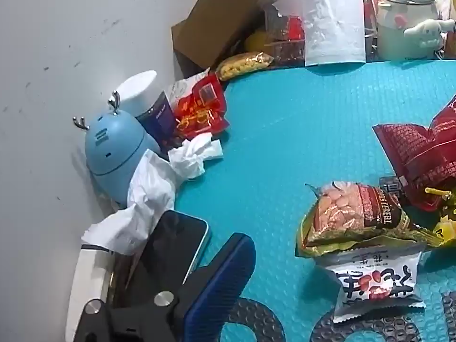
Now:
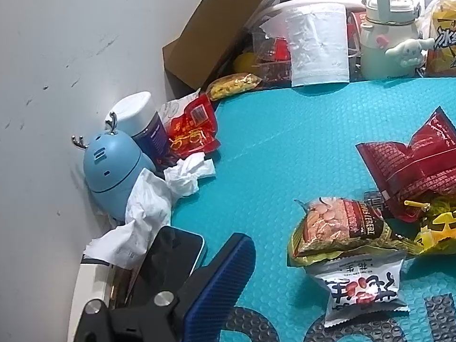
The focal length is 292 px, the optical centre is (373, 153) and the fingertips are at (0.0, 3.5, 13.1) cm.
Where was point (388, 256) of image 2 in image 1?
[406, 248]
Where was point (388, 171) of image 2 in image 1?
[407, 156]
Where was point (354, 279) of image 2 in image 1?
[368, 272]
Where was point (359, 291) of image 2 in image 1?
[373, 285]
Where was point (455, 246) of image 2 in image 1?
out of view
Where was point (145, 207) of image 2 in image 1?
[147, 190]
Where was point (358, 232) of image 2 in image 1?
[373, 220]
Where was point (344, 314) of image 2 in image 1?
[355, 309]
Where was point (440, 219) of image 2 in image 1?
out of view
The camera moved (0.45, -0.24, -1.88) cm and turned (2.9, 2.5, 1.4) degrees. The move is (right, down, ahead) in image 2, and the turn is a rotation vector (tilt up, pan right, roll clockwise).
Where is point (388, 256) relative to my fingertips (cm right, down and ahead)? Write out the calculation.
Match in image 1: (406, 248)
Lens distortion: small
With the camera's turn undone = (406, 248) rotated by (-2.9, -2.5, -1.4) degrees = (396, 263)
Parallax in x = 396 - 388 = 8 px, too small to triangulate
Depth ~ 20.9 cm
Right of the camera ~ 1.2 cm
Down from the camera ~ 7.7 cm
Offset = (right, down, depth) - fingertips = (1.2, 7.7, 20.9) - (0.0, 3.5, 13.1) = (1.2, 4.2, 7.8) cm
Between the fingers? no
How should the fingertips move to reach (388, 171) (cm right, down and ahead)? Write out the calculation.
Match in image 1: (407, 156)
Lens distortion: small
With the camera's turn undone = (407, 156) rotated by (-2.9, -2.5, -1.4) degrees = (394, 170)
Parallax in x = 394 - 388 = 6 px, too small to triangulate
Depth ~ 26.0 cm
Right of the camera = (x - centre x) * depth / focal length = (388 - 373) * 26.0 / 292 = 1.3 cm
Down from the camera = (y - centre y) * depth / focal length = (171 - 153) * 26.0 / 292 = 1.6 cm
Offset = (right, down, depth) - fingertips = (1.3, 1.6, 26.0) - (0.0, 3.5, 13.1) = (1.3, -1.9, 12.9) cm
Between the fingers? no
